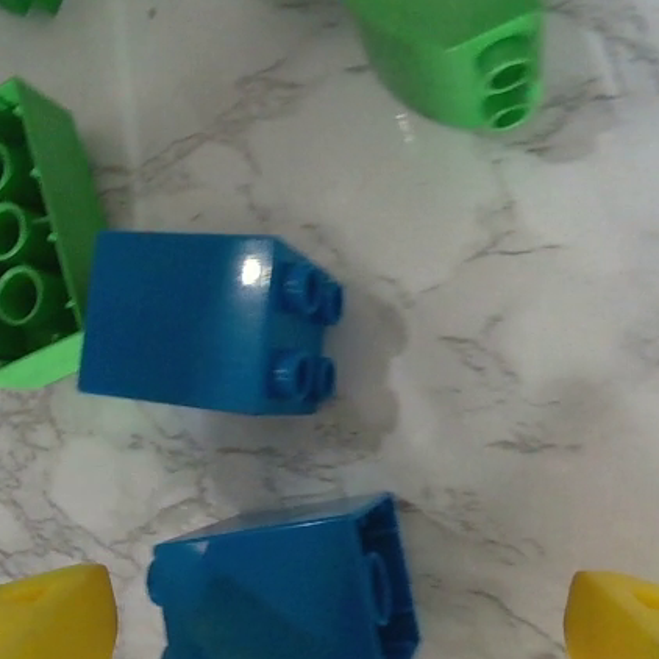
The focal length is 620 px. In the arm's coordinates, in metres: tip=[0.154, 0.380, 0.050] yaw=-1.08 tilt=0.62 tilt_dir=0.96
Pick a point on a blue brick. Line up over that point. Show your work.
Blue brick: at (275, 626)
Where the gripper would land: (352, 592)
Gap right in the image ≈ -0.014 m
Gap up in the image ≈ -0.007 m
Image right, in the arm's axes = (cos(yaw), sin(yaw)) = (cos(-1.08), sin(-1.08)) = (0.471, -0.882)
Image up, in the arm's axes = (-sin(yaw), cos(yaw)) = (0.882, 0.471)
Move = gap right * image right + gap up * image up = -0.014 * (0.471, -0.882) + (-0.007) * (0.882, 0.471) = (-0.013, 0.009) m
Goal = tip + move = (0.154, 0.380) + (-0.013, 0.009) = (0.141, 0.389) m
Distance to move = sqrt((-0.013)^2 + 0.009^2) = 0.016 m
Already lined up (within 0.02 m)? 0.016 < 0.02, so yes
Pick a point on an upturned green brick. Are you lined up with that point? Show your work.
Upturned green brick: at (3, 227)
Where the gripper would land: (352, 592)
Gap right in the image ≈ -0.087 m
Gap up in the image ≈ 0.073 m
Image right, in the arm's axes = (cos(yaw), sin(yaw)) = (cos(-1.08), sin(-1.08)) = (0.471, -0.882)
Image up, in the arm's axes = (-sin(yaw), cos(yaw)) = (0.882, 0.471)
Move = gap right * image right + gap up * image up = -0.087 * (0.471, -0.882) + 0.073 * (0.882, 0.471) = (0.023, 0.111) m
Goal = tip + move = (0.154, 0.380) + (0.023, 0.111) = (0.177, 0.491) m
Distance to move = sqrt(0.023^2 + 0.111^2) = 0.113 m
Lined up (within 0.02 m)? 0.113 >= 0.02, so no
